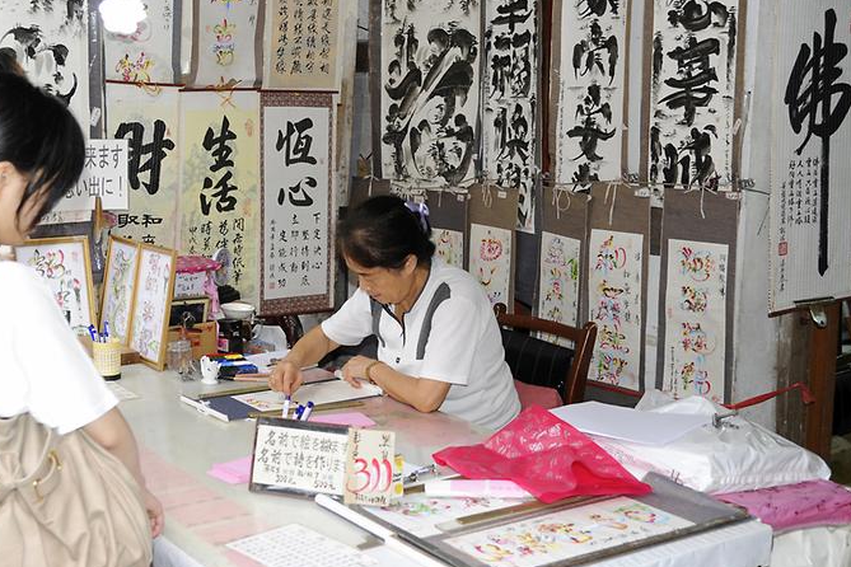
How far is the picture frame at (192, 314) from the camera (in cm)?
343.6
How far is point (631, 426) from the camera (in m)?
2.217
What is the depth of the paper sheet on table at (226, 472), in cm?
219.1
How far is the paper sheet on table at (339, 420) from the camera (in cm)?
262.5
